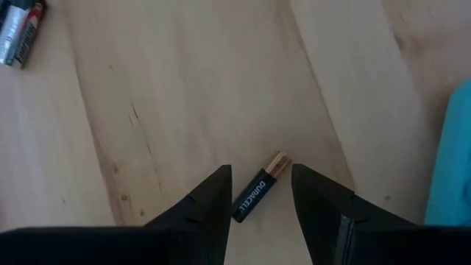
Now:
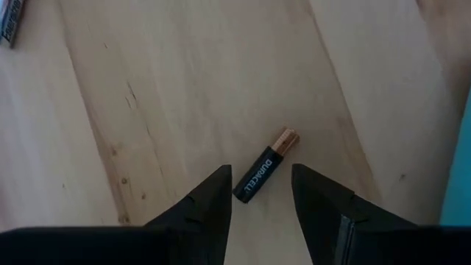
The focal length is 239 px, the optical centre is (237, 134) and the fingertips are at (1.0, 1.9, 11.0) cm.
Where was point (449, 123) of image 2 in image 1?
[428, 149]
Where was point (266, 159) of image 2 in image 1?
[260, 180]
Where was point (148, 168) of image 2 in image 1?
[148, 185]
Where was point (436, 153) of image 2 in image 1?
[417, 176]
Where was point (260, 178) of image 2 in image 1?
[254, 198]
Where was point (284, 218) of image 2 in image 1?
[278, 235]
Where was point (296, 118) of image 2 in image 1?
[288, 141]
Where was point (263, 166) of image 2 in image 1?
[257, 187]
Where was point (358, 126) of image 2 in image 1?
[346, 150]
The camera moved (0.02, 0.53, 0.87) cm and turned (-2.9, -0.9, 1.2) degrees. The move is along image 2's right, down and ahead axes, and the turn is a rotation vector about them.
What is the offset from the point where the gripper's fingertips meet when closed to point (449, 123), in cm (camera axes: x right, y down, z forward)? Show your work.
Match in image 1: (428, 149)
Lens distortion: small
Without the rotation = (428, 149) rotated by (2.9, 0.9, -1.2) degrees = (434, 133)
Shift in x = 434 - 449 = -15 px
Pixels from centre = 434 - 237 = 197 px
Depth = (focal length * move right - pixels from centre * move ahead) / shift = (239 * 0.02 - 197 * 0.87) / (-15) = (4.78 - 171.39) / (-15) = -166.61 / (-15) = 11.1 cm
Right of the camera ≈ 10.0 cm
Down from the camera ≈ -0.5 cm
From the fingertips = (right, down, depth) - fingertips = (10.0, -0.5, 11.1) - (1.0, 1.9, 11.0) = (9.0, -2.4, 0.1) cm
Between the fingers? no
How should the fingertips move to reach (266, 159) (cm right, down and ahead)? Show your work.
Match in image 1: (260, 180)
Lens distortion: small
Without the rotation = (260, 180) rotated by (2.9, 0.9, -1.2) degrees = (264, 167)
Shift in y = 167 - 159 = 8 px, too small to triangulate
Depth by eye ≈ 12.0 cm
Right of the camera = (x - centre x) * depth / focal length = (266 - 237) * 12.0 / 239 = 1.5 cm
Down from the camera = (y - centre y) * depth / focal length = (159 - 134) * 12.0 / 239 = 1.3 cm
From the fingertips = (right, down, depth) - fingertips = (1.5, 1.3, 12.0) - (1.0, 1.9, 11.0) = (0.5, -0.6, 1.0) cm
Between the fingers? maybe
